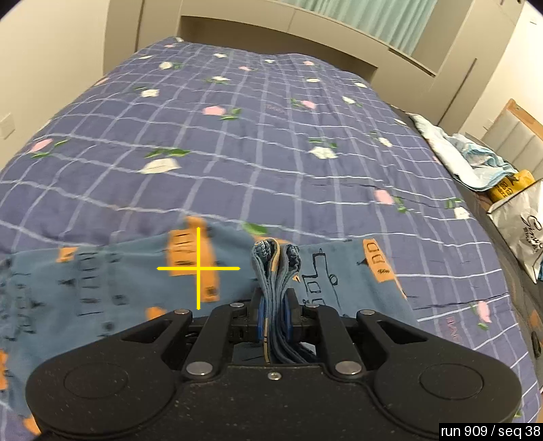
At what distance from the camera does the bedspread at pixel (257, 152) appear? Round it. 40 centimeters
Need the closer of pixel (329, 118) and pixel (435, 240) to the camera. pixel (435, 240)
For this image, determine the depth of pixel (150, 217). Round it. 25 centimeters
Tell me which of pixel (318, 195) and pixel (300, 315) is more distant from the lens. pixel (318, 195)
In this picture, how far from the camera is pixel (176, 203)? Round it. 28 centimeters
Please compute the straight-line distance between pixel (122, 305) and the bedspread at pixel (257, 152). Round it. 30 centimeters
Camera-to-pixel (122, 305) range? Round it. 19 centimeters
